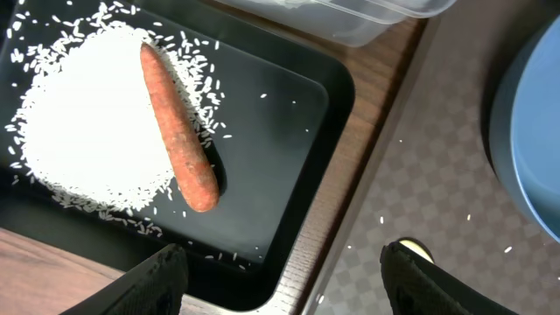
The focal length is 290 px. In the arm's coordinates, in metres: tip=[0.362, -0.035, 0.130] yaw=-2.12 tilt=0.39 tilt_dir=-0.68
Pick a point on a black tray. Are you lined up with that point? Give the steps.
Black tray: pixel (271, 161)
Going straight down, the gripper lands at: (271, 188)
Gap right in the image ≈ -0.001 m
Gap up in the image ≈ 0.022 m
Image right, in the arm's axes = (cos(yaw), sin(yaw)) = (cos(-2.12), sin(-2.12)) = (-0.522, -0.853)
Image up, in the arm's axes = (-sin(yaw), cos(yaw)) = (0.853, -0.522)
Move = gap right * image right + gap up * image up = -0.001 * (-0.522, -0.853) + 0.022 * (0.853, -0.522) = (0.019, -0.011) m
Target = tip + move = (0.362, -0.035) + (0.019, -0.011) = (0.381, -0.046) m
Distance to move = sqrt(0.019^2 + (-0.011)^2) = 0.022 m
Lined up (within 0.02 m)? 0.022 >= 0.02, so no
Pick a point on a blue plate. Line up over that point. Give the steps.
Blue plate: pixel (526, 109)
Going straight down, the gripper lands at: (271, 188)
Gap right in the image ≈ 0.205 m
Gap up in the image ≈ 0.067 m
Image right, in the arm's axes = (cos(yaw), sin(yaw)) = (cos(-2.12), sin(-2.12)) = (-0.522, -0.853)
Image up, in the arm's axes = (-sin(yaw), cos(yaw)) = (0.853, -0.522)
Move = gap right * image right + gap up * image up = 0.205 * (-0.522, -0.853) + 0.067 * (0.853, -0.522) = (-0.050, -0.210) m
Target = tip + move = (0.362, -0.035) + (-0.050, -0.210) = (0.312, -0.245) m
Distance to move = sqrt((-0.050)^2 + (-0.210)^2) = 0.216 m
Lined up to begin with (within 0.02 m)? 0.216 >= 0.02, so no
